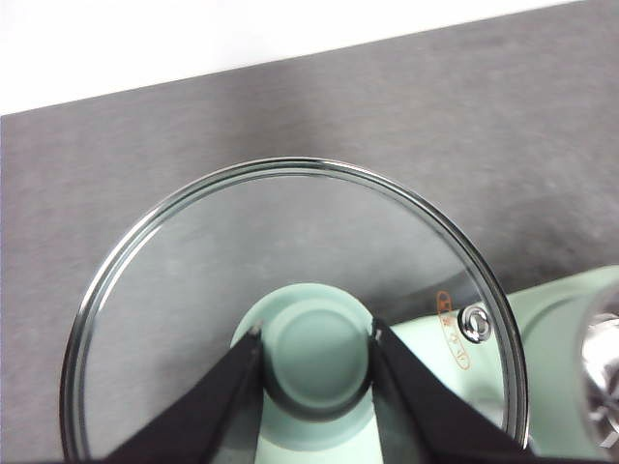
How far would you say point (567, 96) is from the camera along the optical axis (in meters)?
0.49

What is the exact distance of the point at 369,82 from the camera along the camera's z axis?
487 mm

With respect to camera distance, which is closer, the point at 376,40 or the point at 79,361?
the point at 79,361

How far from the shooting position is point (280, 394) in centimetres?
10.7

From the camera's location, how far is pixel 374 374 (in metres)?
0.11

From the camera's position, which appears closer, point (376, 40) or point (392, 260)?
point (392, 260)

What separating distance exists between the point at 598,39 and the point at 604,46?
13mm

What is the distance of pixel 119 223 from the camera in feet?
1.37

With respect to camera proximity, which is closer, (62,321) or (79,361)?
(79,361)

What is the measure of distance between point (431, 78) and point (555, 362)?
0.33 m

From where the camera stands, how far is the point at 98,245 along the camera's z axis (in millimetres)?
409

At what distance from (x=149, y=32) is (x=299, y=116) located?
0.528 ft

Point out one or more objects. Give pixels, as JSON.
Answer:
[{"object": "glass lid", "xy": [289, 251]}]

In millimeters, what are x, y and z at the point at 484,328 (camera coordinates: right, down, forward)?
(61, 35, 160)

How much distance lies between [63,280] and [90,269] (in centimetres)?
2.4

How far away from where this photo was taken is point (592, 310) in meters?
0.26

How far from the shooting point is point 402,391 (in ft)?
0.28

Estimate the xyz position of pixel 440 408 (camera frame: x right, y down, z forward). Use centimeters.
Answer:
(2.2, 3.1, 7.9)
